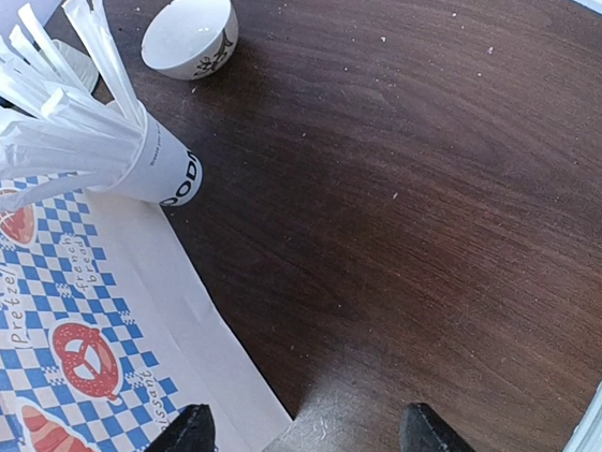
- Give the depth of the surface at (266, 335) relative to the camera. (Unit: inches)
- Close to 12.6 in.
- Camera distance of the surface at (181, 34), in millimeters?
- Its depth is about 391 mm.
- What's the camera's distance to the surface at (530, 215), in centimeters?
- 27.0 cm or so.
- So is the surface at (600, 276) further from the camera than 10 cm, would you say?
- yes
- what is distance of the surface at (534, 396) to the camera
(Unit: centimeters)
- 23.9 cm.
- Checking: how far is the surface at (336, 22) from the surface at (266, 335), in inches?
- The distance is about 13.3 in.
